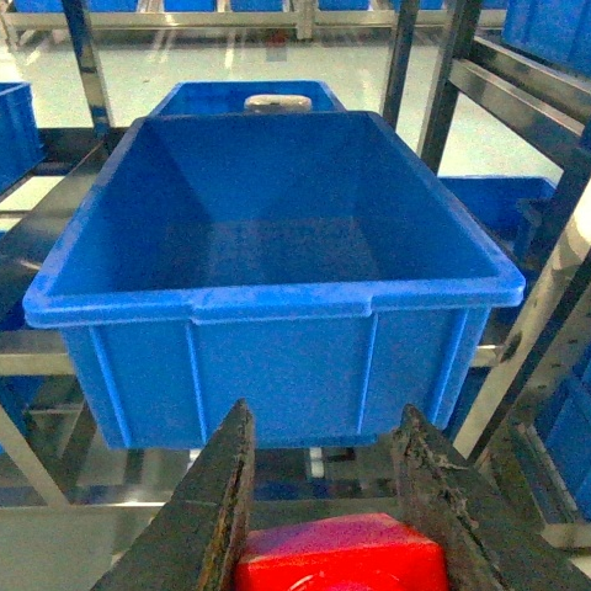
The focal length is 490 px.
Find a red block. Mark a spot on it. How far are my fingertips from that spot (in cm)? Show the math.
Where the fingertips would meet: pixel (322, 415), depth ≈ 10.1 cm
Red block: pixel (344, 555), depth ≈ 6.9 cm
Forward = object depth - fingertip depth = 6.9 - 10.1 = -3.2 cm
Right of the fingertips ≈ 0.0 cm
Down from the fingertips ≈ 1.3 cm
Distance = sqrt(forward^2 + right^2 + down^2) = sqrt((-3.2)^2 + 0.0^2 + 1.3^2) = 3.5 cm
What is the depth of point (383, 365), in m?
0.383
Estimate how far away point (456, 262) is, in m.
0.429
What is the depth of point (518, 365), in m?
0.607
